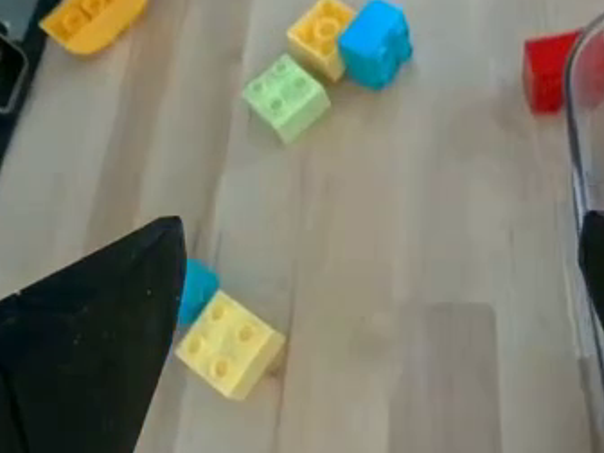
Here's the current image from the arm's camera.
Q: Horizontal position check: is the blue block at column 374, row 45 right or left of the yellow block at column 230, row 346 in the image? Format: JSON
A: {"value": "right"}
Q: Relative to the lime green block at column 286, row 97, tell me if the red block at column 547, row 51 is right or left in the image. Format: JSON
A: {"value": "right"}
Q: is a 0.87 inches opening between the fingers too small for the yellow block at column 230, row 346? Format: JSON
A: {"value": true}
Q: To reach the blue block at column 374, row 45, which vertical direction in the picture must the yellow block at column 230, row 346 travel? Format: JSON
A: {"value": "up"}
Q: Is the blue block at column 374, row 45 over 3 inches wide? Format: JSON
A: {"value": false}
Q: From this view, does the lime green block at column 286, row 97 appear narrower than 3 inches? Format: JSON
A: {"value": true}
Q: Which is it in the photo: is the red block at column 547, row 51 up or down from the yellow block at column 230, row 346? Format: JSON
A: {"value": "up"}
